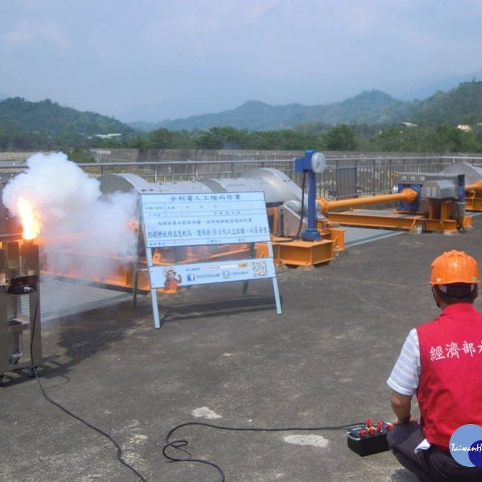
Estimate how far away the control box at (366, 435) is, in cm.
395.9
